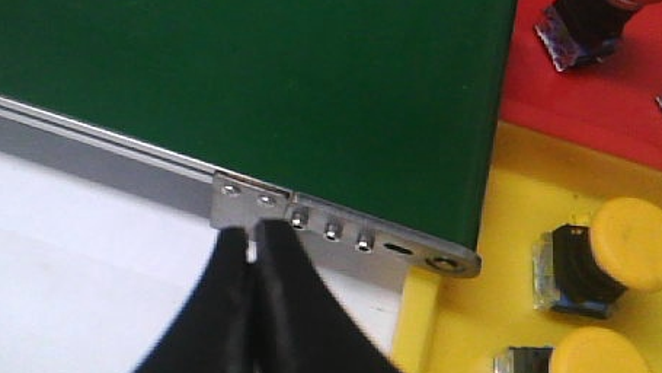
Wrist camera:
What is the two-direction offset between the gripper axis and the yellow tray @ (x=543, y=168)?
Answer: It's 14.7 cm to the right and 9.9 cm down.
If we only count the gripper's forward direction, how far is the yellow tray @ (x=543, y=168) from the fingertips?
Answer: Close to 23.5 cm.
